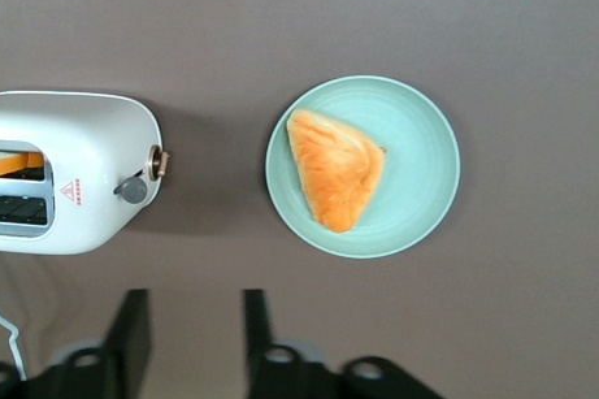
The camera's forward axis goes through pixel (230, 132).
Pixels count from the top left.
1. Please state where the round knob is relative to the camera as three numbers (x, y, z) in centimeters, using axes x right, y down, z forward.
-7.8, 3.3, 54.1
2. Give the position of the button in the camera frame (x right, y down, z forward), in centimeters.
-8.8, 5.1, 44.0
